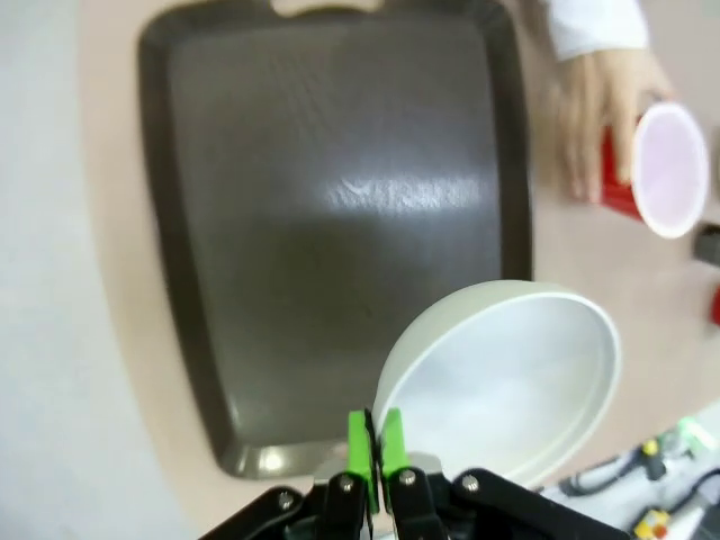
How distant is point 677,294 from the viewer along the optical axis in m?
0.389

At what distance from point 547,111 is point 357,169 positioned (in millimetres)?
177

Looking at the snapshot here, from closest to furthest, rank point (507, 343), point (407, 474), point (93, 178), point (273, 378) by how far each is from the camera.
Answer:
1. point (407, 474)
2. point (507, 343)
3. point (93, 178)
4. point (273, 378)

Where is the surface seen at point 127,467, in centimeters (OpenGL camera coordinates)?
(-22.9, -18.9, -32.7)

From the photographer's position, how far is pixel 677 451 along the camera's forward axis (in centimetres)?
65.6

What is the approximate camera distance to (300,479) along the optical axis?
1.168ft

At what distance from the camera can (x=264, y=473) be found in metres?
0.330

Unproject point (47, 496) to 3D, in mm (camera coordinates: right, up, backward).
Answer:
(-372, -263, -330)

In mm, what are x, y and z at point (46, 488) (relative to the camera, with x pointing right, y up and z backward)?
(-365, -248, -327)

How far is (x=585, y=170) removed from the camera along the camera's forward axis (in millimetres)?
269

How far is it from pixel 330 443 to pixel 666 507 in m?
1.083

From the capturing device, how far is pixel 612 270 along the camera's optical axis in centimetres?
36.0

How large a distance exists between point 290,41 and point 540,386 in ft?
0.909

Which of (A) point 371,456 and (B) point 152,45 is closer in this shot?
(A) point 371,456

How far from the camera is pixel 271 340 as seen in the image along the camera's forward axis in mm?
318

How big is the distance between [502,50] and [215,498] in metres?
0.483

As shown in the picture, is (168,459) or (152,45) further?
(168,459)

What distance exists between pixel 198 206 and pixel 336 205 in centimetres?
10.4

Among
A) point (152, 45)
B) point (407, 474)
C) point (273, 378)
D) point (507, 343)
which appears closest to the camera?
point (407, 474)

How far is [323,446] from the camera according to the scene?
34.9cm

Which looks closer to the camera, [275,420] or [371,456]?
[371,456]

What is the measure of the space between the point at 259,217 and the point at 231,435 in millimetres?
192

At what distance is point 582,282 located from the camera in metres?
0.356
